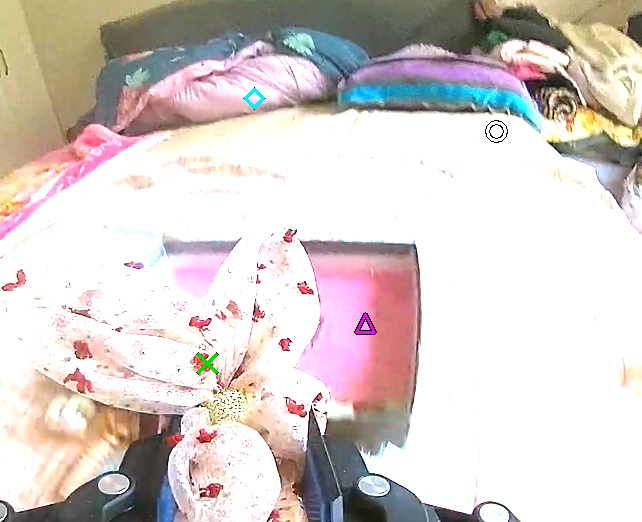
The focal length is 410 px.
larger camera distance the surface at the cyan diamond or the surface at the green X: The surface at the cyan diamond.
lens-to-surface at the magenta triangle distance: 14.2 inches.
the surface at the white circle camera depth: 36.6 inches.
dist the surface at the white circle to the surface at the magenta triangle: 31.6 inches.
